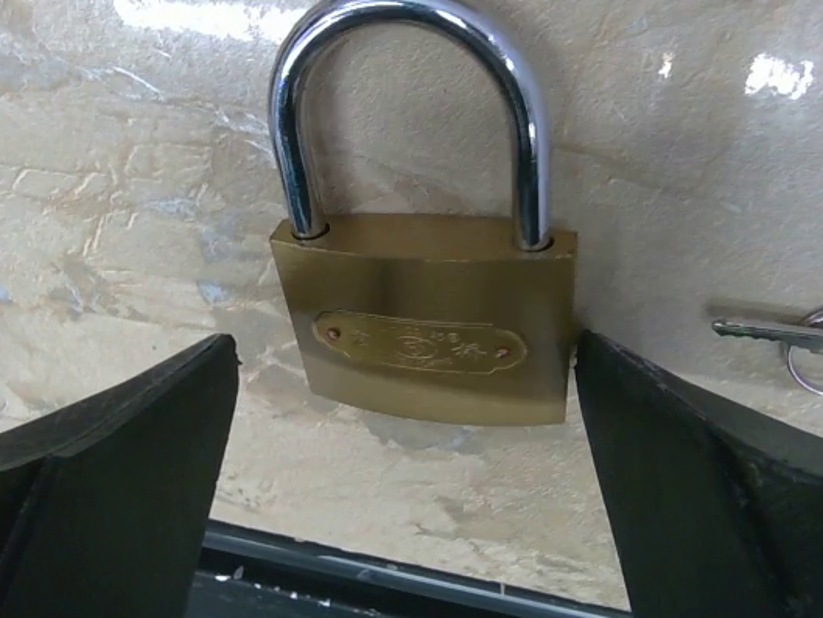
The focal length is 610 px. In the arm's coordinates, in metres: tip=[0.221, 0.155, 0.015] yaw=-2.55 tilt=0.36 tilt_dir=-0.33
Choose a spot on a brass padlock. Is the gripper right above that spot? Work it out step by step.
Brass padlock: pixel (433, 318)
Where the gripper would land: (406, 347)
Error right in the image ≈ 0.008 m
Error up in the image ≈ 0.015 m
Image right, in the arm's axes = (cos(yaw), sin(yaw)) = (cos(-2.55), sin(-2.55)) = (-0.830, -0.558)
Image up, in the arm's axes = (-sin(yaw), cos(yaw)) = (0.558, -0.830)
Move = error right · image right + error up · image up = 0.008 · (-0.830, -0.558) + 0.015 · (0.558, -0.830) = (0.002, -0.017) m
Target = tip + move = (0.221, 0.155) + (0.002, -0.017) = (0.223, 0.138) m
Distance to move = √(0.002² + (-0.017)²) = 0.017 m
Lined up (within 0.02 m)? 0.017 < 0.02, so yes
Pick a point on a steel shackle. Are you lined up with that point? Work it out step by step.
Steel shackle: pixel (408, 0)
Where the gripper would land: (406, 347)
Error right in the image ≈ 0.000 m
Error up in the image ≈ 0.078 m
Image right, in the arm's axes = (cos(yaw), sin(yaw)) = (cos(-2.55), sin(-2.55)) = (-0.830, -0.558)
Image up, in the arm's axes = (-sin(yaw), cos(yaw)) = (0.558, -0.830)
Move = error right · image right + error up · image up = 0.000 · (-0.830, -0.558) + 0.078 · (0.558, -0.830) = (0.044, -0.065) m
Target = tip + move = (0.221, 0.155) + (0.044, -0.065) = (0.265, 0.090) m
Distance to move = √(0.044² + (-0.065)²) = 0.078 m
Lined up (within 0.02 m)? 0.078 ≥ 0.02, so no
